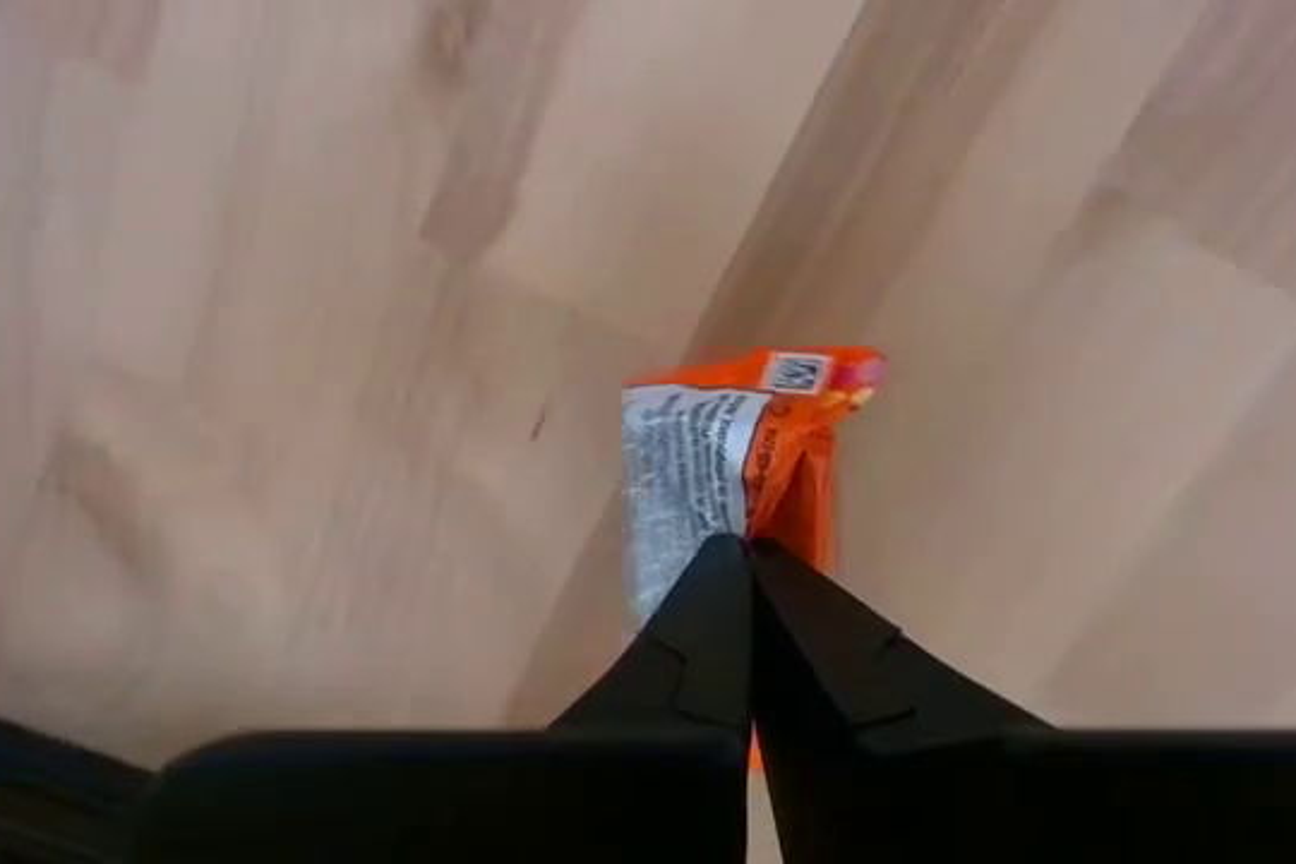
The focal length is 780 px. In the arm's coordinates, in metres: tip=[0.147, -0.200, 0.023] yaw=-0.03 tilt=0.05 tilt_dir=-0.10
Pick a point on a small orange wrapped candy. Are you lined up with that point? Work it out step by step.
Small orange wrapped candy: pixel (738, 452)
Going straight down, the gripper lands at: (714, 478)
Offset right in the picture ~ -0.001 m
Offset up in the picture ~ 0.017 m
Picture right, in the arm's axes = (cos(yaw), sin(yaw)) = (cos(-0.03), sin(-0.03)) = (1.000, -0.030)
Picture up, in the arm's axes = (-sin(yaw), cos(yaw)) = (0.030, 1.000)
Move = offset right * picture right + offset up * picture up = -0.001 * (1.000, -0.030) + 0.017 * (0.030, 1.000) = (0.000, 0.017) m
Target = tip + move = (0.147, -0.200) + (0.000, 0.017) = (0.147, -0.183) m
Length of the move = sqrt(0.000**2 + 0.017**2) = 0.017 m
Lined up (within 0.02 m)? 0.017 < 0.02, so yes
